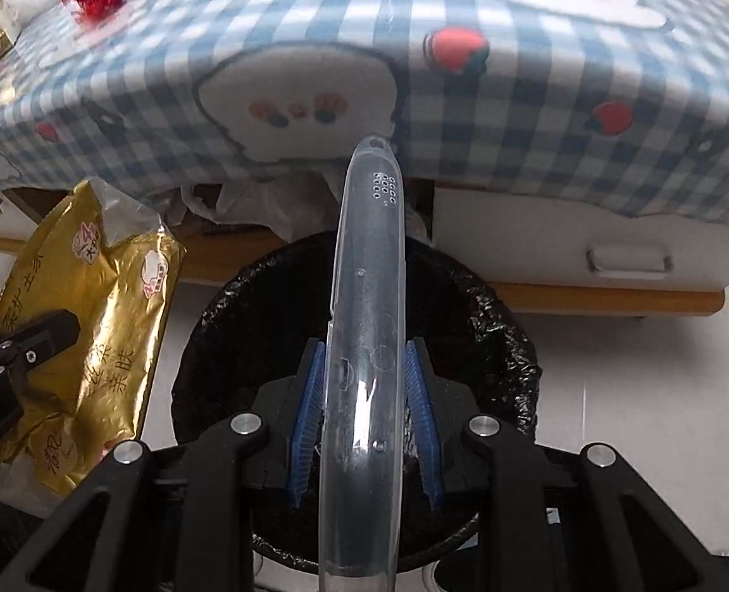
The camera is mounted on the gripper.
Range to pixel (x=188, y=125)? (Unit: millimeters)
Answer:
185 millimeters
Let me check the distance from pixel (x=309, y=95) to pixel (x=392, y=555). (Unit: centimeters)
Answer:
17.9 centimeters
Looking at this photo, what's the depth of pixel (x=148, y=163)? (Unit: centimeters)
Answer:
22.1 centimeters
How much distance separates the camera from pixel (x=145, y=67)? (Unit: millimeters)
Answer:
151 millimeters
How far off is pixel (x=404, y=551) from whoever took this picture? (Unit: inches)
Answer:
9.6 inches
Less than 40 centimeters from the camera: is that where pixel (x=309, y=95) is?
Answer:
yes
